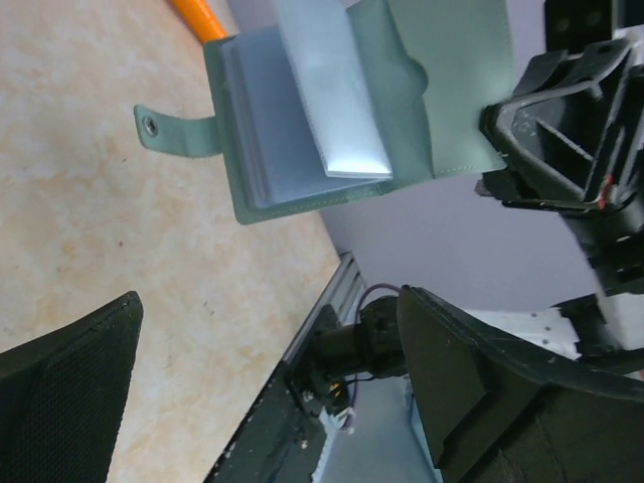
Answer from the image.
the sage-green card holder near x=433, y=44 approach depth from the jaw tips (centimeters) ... 13.1
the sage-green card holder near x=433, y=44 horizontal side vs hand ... right
